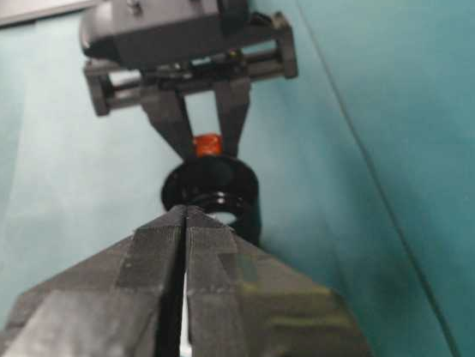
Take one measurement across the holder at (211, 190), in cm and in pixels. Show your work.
Actual size ≈ 7.2 cm
Edge pixels: (170, 173), (260, 207)
Apparent size = √((260 − 170)² + (207 − 173)²) = 96 px
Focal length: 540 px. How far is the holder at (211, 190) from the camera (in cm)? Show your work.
Depth = focal length × actual size / apparent size = 540 × 7.2 / 96 = 40.5 cm
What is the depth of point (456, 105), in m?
0.523
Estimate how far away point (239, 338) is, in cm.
6.0
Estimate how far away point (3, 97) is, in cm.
66.0
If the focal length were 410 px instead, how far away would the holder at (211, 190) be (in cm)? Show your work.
Depth = focal length × actual size / apparent size = 410 × 7.2 / 96 = 30.8 cm
